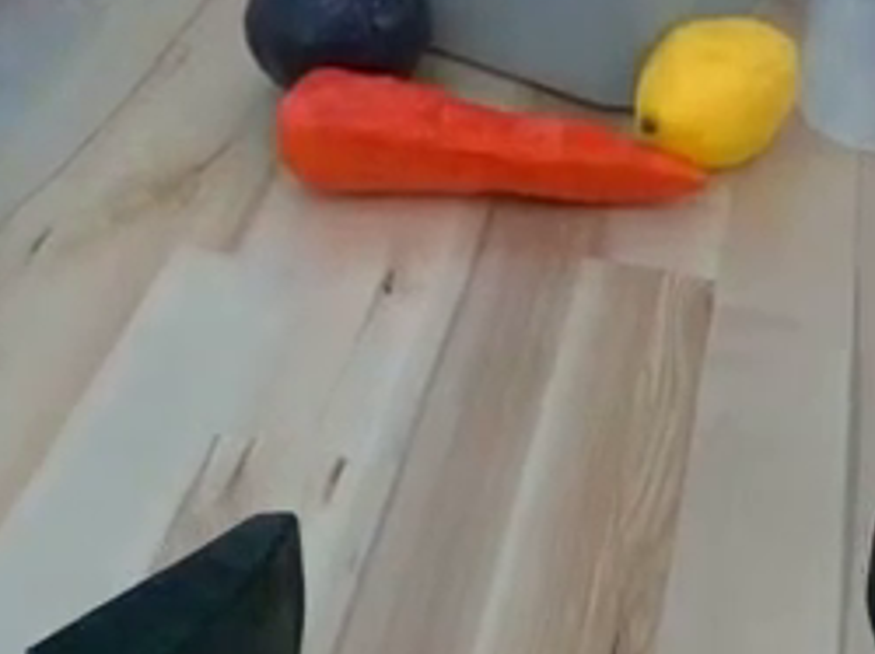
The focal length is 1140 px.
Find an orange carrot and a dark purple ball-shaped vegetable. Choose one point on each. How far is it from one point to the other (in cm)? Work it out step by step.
Orange carrot: at (376, 134), depth ≈ 37.0 cm
Dark purple ball-shaped vegetable: at (337, 8), depth ≈ 38.6 cm
Difference across the image ≈ 4.9 cm
Depth difference = 38.6 - 37.0 = 1.6 cm
Distance = √(difference across the image² + depth difference²) = √(4.9² + 1.6²) = 5.2 cm
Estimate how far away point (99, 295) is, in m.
0.360
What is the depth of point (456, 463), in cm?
31.8
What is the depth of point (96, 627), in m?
0.080
